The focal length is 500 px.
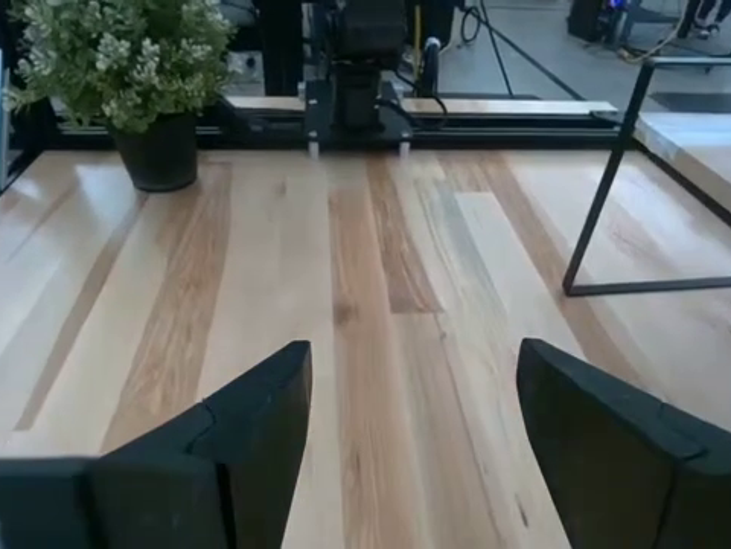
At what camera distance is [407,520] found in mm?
251

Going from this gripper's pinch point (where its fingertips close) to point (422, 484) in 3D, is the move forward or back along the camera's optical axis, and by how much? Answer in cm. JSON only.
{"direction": "forward", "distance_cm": 15.8}

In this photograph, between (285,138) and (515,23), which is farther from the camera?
(515,23)

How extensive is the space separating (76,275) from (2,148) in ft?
0.70

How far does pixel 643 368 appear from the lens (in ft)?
1.11

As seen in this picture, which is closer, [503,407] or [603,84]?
[503,407]

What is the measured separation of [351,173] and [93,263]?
275 mm

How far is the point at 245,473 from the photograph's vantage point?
6.6cm

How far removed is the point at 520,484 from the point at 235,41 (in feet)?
2.94

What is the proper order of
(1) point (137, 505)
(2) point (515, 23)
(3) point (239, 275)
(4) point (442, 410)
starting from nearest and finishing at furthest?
(1) point (137, 505) < (4) point (442, 410) < (3) point (239, 275) < (2) point (515, 23)

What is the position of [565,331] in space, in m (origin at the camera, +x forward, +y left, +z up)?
(0.365, -0.149, -0.043)

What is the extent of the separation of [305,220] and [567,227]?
0.26 metres

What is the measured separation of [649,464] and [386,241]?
0.39 metres

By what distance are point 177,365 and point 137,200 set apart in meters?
0.23

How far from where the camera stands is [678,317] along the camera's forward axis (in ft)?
1.25

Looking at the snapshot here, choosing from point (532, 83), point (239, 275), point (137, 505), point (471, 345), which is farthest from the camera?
point (532, 83)

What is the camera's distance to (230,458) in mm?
61

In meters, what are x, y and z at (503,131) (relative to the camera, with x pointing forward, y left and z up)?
(0.629, -0.176, 0.182)

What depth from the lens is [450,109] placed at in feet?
2.28

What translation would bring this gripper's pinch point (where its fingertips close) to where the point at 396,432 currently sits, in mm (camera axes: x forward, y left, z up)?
(183, -7, -75)

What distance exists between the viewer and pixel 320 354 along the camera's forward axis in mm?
339

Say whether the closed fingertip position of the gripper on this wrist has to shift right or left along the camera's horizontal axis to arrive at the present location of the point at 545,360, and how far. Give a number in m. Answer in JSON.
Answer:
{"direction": "right", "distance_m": 0.022}

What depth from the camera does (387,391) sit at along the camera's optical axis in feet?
1.04

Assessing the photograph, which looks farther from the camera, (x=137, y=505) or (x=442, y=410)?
(x=442, y=410)

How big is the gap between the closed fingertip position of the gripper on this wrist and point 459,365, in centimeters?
23.7

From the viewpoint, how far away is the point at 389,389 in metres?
0.32

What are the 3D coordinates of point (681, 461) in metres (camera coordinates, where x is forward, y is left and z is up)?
(0.057, -0.037, -0.022)
